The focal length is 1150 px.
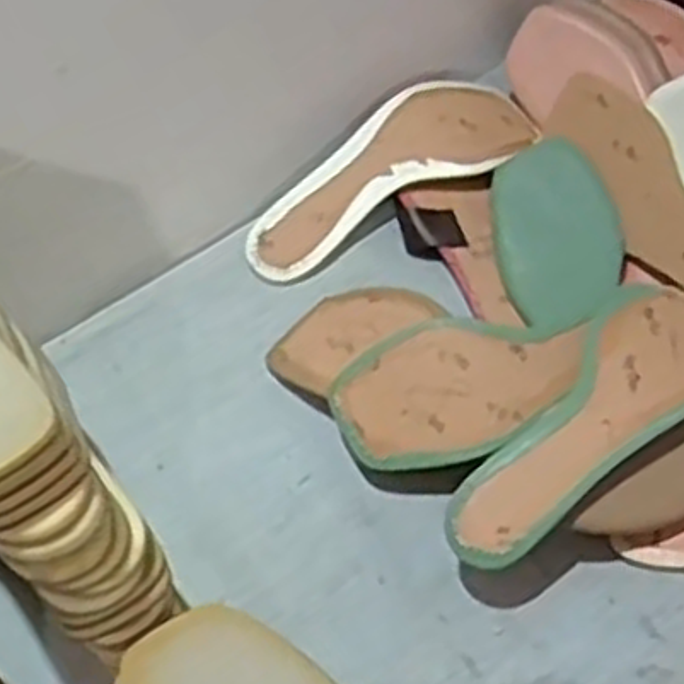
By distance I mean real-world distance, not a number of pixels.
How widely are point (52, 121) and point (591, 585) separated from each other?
40.5cm

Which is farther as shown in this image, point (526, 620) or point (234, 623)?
point (526, 620)

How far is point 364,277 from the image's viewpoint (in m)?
0.78

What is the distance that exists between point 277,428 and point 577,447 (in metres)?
0.20

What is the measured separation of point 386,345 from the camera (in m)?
0.69

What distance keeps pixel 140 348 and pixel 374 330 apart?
0.16m

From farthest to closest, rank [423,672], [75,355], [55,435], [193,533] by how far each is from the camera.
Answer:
[75,355]
[193,533]
[423,672]
[55,435]

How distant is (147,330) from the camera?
79.3 centimetres

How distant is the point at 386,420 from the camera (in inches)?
26.74

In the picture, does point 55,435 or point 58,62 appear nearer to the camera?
point 55,435

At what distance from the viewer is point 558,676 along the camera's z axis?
0.62 metres

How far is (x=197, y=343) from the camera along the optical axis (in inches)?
30.70

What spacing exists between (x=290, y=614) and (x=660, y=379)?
0.25 meters

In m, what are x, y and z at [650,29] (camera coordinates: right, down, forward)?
(0.228, -0.231, 0.838)

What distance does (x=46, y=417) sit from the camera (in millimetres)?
488

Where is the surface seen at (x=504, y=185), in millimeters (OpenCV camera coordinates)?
(109, -105, 773)

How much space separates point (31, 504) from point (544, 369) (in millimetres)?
304

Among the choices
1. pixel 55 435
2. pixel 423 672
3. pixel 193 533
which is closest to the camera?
pixel 55 435

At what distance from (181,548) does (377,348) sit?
165 mm

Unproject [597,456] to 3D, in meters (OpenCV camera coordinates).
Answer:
(0.142, 0.063, 0.625)

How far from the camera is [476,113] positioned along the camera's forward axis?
814 millimetres

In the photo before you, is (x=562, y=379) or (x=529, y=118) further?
(x=529, y=118)

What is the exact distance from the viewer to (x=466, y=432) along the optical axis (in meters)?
0.67
